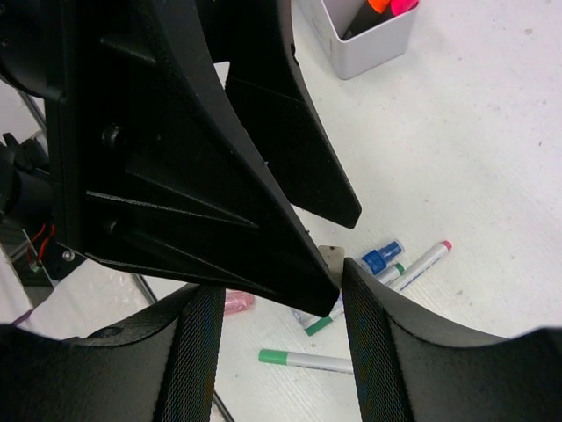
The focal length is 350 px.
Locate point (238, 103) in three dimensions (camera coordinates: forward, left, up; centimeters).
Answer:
(15.5, 2.2, 5.1)

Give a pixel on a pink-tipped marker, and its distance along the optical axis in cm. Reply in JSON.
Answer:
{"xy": [425, 262], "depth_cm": 35.5}

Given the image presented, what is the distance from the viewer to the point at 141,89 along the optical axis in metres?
0.086

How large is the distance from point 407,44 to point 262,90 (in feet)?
1.089

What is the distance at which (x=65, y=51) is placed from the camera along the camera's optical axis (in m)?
0.076

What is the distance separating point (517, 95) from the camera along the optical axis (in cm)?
38.6

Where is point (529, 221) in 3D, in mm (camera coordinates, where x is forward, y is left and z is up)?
(356, -252, -5)

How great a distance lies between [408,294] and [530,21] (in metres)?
0.351

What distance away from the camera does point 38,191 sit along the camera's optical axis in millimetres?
405

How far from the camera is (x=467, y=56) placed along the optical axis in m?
0.405

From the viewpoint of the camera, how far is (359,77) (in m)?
0.421

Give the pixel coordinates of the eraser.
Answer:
(332, 258)

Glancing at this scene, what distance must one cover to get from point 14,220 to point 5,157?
7.1cm

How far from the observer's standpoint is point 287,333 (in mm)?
370

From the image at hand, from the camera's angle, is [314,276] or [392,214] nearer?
[314,276]

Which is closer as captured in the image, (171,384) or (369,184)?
(171,384)

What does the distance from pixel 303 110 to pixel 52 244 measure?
409mm

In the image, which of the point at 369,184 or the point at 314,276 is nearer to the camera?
the point at 314,276

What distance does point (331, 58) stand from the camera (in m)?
0.415
